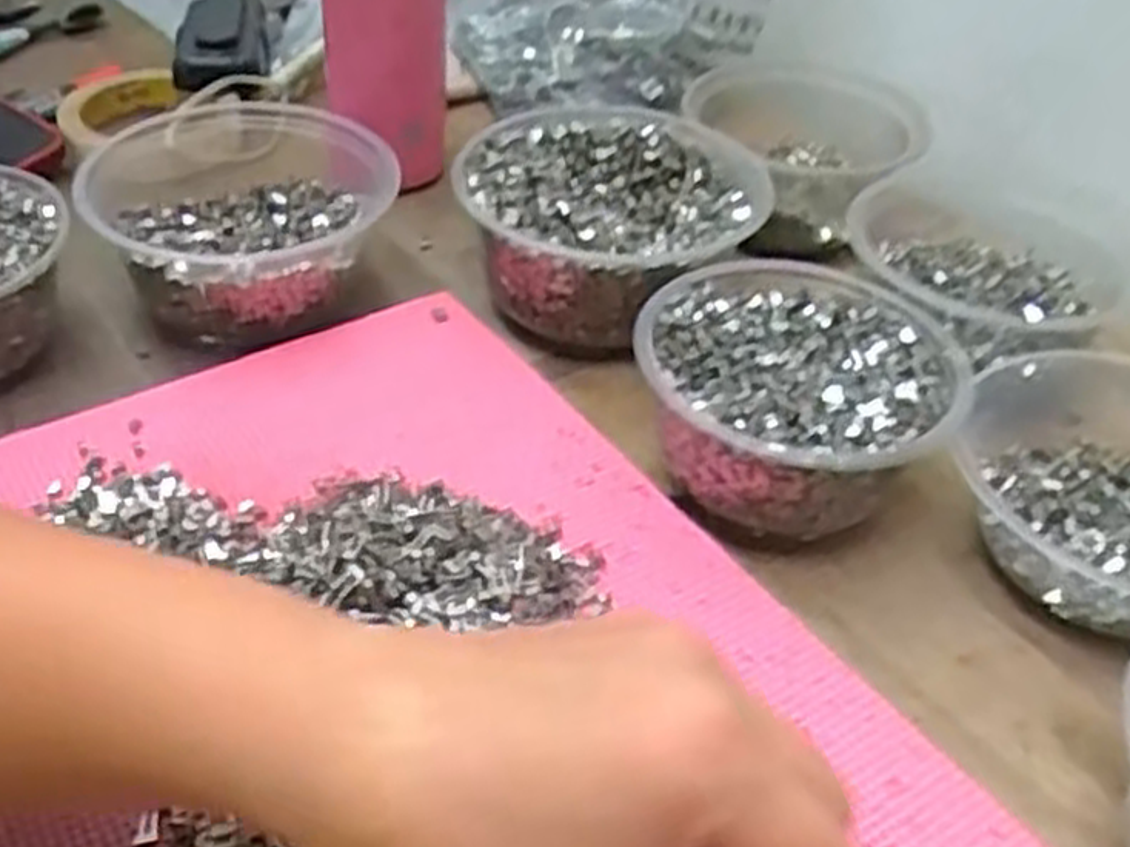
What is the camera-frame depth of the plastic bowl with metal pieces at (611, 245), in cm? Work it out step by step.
Opposite edges: (456, 197), (773, 197)
Physical size parallel to the image plane ≈ 14.6 cm
Apparent size = 773 - 456 = 317 px
Focal length ≈ 1170 px
Distance = focal length × physical size / apparent size = 1170 × 14.6 / 317 = 53.9 cm
